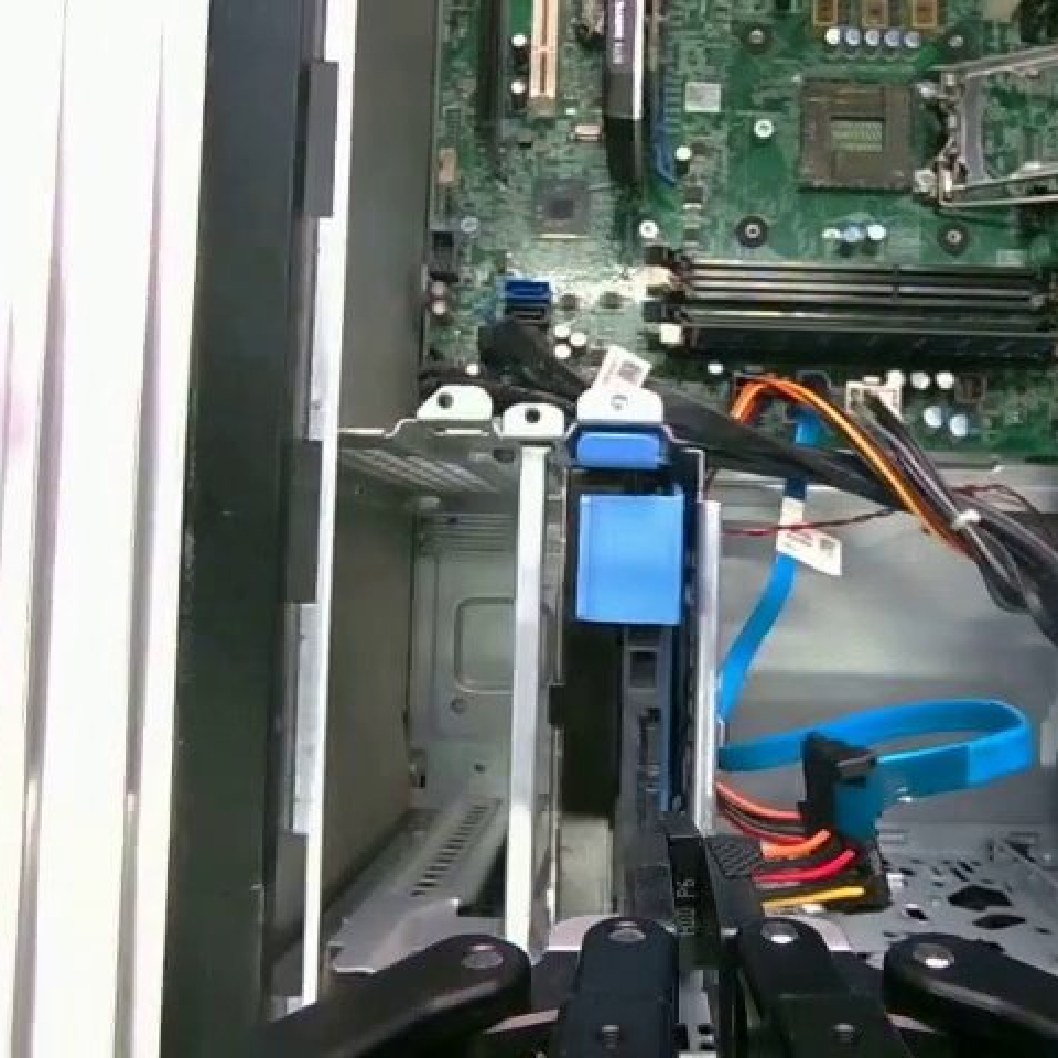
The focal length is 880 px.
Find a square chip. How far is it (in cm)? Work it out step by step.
Location: (854, 148)
Edge pixels: (803, 135), (911, 135)
Size in the image = 911 - 803 = 108 px
Real size ≈ 4.0 cm
Depth = focal length · real size / size in the image = 880 · 4.0 / 108 = 32.6 cm
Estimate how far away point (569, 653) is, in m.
0.18
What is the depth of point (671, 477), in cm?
18.8
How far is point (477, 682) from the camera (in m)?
0.33
